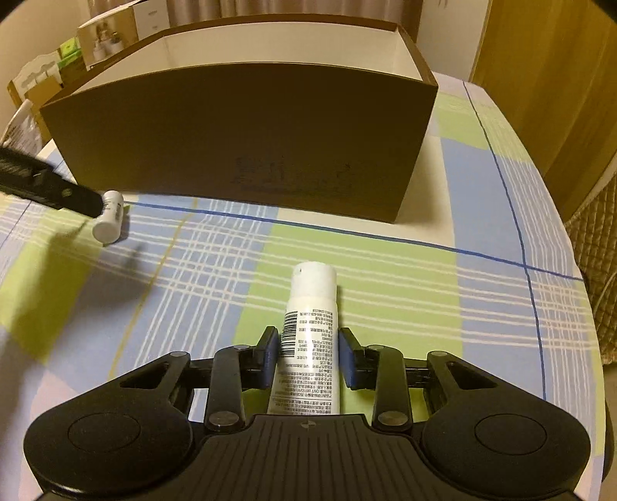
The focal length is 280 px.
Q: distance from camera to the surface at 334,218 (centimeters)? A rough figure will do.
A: 23 cm.
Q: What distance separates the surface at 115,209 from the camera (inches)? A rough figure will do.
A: 8 in.
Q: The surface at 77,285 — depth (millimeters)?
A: 187 mm.
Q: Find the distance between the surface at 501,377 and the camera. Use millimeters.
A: 153 mm.
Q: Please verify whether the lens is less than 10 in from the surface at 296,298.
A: Yes.
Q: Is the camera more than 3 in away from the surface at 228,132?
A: Yes.
